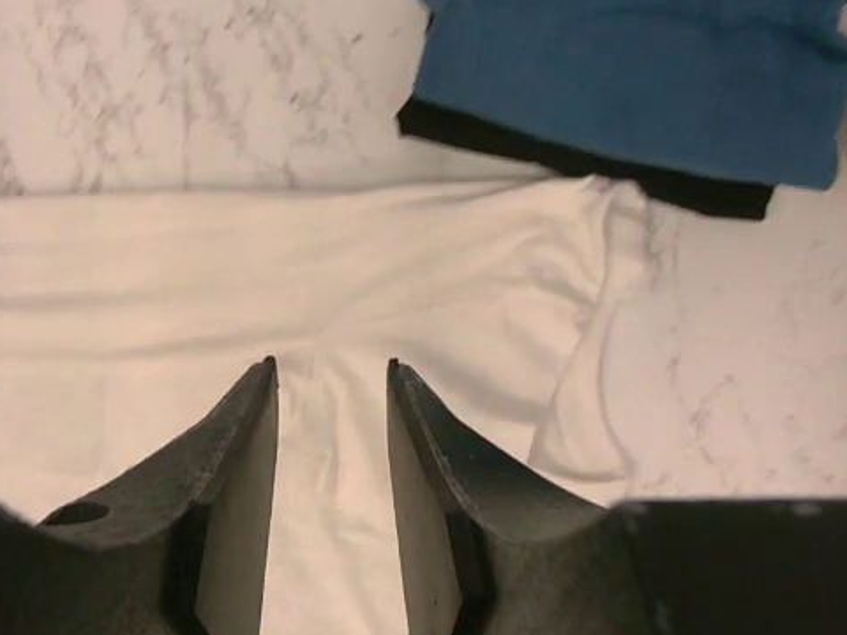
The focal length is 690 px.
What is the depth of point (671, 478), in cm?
41.1
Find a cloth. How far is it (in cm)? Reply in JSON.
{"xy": [634, 7], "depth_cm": 36.8}
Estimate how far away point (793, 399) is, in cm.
40.0
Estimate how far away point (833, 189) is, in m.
0.402
